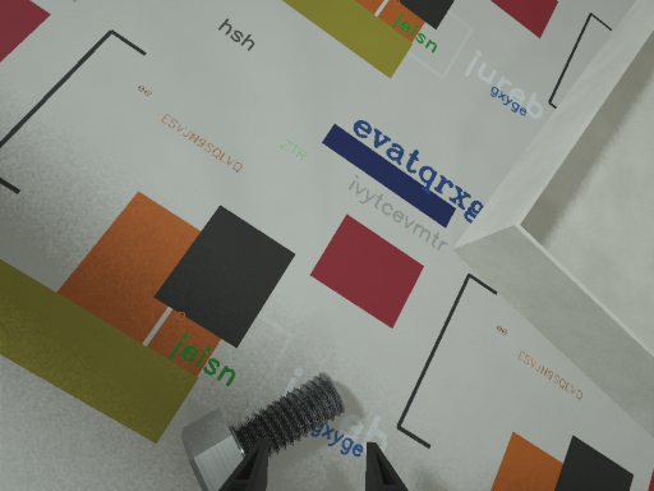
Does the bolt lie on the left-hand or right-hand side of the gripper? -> left
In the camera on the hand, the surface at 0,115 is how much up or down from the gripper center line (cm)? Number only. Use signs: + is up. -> +12.3
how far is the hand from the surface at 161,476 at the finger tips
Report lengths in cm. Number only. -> 7.9
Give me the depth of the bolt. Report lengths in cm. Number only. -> 18.3
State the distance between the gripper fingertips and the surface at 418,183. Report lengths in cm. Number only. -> 15.5
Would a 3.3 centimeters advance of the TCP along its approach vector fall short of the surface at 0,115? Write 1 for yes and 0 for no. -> 1
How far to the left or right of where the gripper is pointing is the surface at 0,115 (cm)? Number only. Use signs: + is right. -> -13.7
